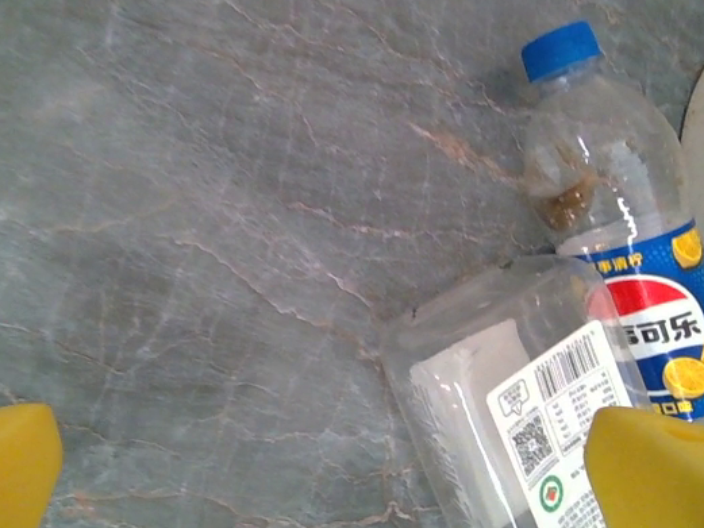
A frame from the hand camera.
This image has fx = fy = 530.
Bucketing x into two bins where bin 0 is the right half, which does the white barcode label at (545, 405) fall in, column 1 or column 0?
column 0

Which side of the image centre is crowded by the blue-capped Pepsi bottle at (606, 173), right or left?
right

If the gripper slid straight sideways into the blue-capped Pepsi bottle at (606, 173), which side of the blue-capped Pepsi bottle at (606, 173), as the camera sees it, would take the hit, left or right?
left

